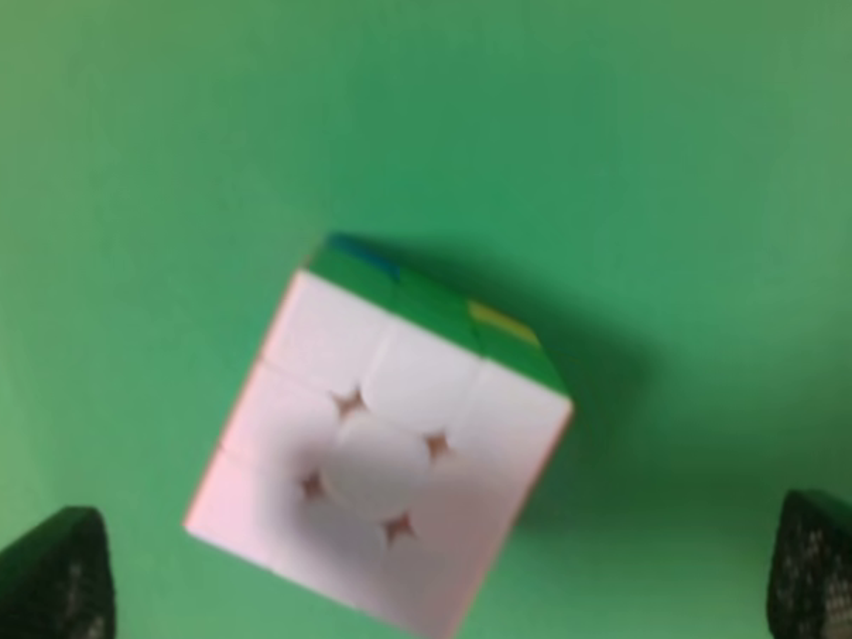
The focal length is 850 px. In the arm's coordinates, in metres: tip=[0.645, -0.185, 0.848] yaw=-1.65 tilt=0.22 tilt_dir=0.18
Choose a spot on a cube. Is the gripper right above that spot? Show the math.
Cube: at (380, 451)
Going straight down, the gripper lands at: (433, 458)
Offset right in the image ≈ -0.009 m
Offset up in the image ≈ 0.001 m
Image right, in the arm's axes = (cos(yaw), sin(yaw)) = (cos(-1.65), sin(-1.65)) = (-0.079, -0.997)
Image up, in the arm's axes = (-sin(yaw), cos(yaw)) = (0.997, -0.079)
Move = offset right × image right + offset up × image up = -0.009 × (-0.079, -0.997) + 0.001 × (0.997, -0.079) = (0.002, 0.009) m
Target = tip + move = (0.645, -0.185) + (0.002, 0.009) = (0.647, -0.176) m
Length of the move = √(0.002² + 0.009²) = 0.009 m
Lined up (within 0.02 m)? 0.009 < 0.02, so yes
